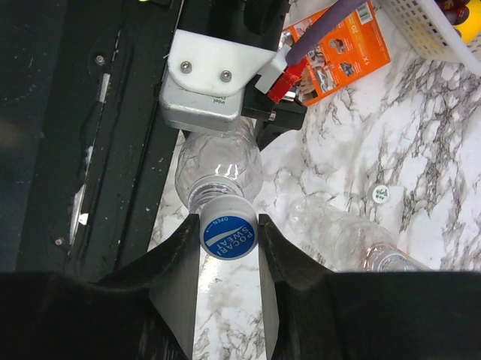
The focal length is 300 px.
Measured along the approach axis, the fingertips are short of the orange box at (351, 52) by 30.1 cm.
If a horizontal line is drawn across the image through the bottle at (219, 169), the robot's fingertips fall below it.
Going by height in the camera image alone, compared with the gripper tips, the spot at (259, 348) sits lower.
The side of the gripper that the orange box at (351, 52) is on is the right.
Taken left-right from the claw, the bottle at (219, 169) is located 0.7 cm to the left.
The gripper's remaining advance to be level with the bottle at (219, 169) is 4.0 cm.
